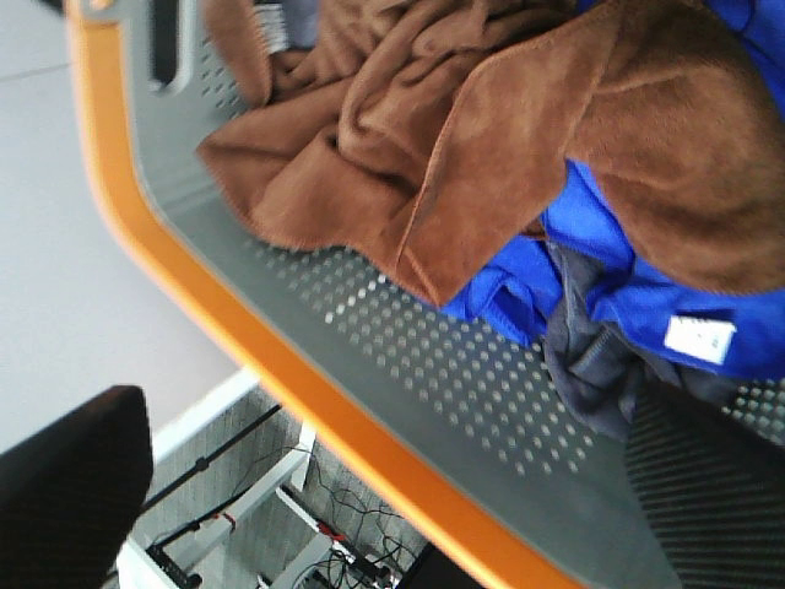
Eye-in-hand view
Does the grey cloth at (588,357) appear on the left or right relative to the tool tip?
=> right
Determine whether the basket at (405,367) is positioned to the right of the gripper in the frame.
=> yes
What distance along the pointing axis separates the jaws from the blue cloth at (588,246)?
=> 20.5 cm
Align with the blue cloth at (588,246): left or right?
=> right
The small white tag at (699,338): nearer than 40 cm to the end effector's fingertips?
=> yes
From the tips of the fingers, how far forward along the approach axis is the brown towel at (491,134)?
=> 19.6 cm
